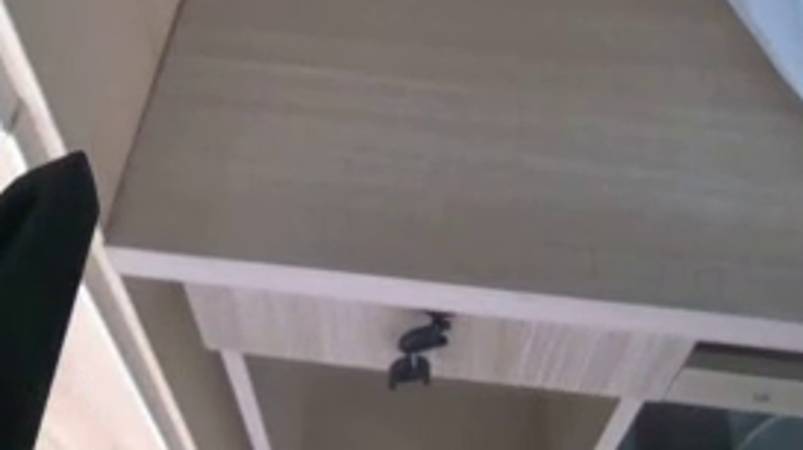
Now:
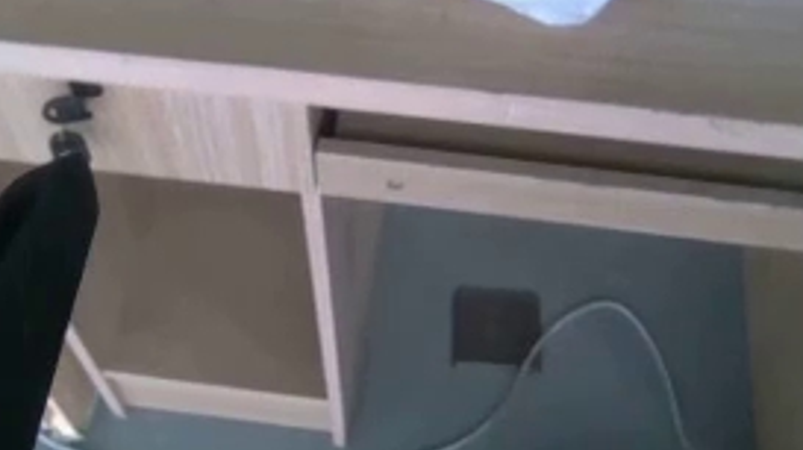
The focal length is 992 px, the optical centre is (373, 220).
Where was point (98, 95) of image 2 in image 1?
[452, 321]
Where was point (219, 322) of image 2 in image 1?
out of view
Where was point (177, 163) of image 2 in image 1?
[507, 372]
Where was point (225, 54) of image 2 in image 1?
[637, 292]
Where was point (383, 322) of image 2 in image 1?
hidden
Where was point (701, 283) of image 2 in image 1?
out of view
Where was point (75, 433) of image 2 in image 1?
out of view
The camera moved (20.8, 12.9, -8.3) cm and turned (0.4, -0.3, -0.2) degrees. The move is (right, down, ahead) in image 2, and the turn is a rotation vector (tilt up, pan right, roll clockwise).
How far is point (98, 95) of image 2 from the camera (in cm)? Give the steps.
In image 1: (452, 321)
Lens distortion: small
Corrected for the turn = (452, 321) rotated by (-0.4, 0.3, 0.2) degrees = (457, 328)
Shift in x = 457 − 98 = 359 px
Pixels from centre = 457 − 373 = 84 px
Depth = (focal length × move right − pixels from centre × move ahead) / shift = (992 × 20.8 − 84 × (-8.3)) / 359 = (20633.6 − (-697.2)) / 359 = 21330.8 / 359 = 59.4 cm
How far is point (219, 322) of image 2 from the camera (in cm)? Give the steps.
In image 1: out of view, so can't triangulate
Depth ≈ 108.3 cm
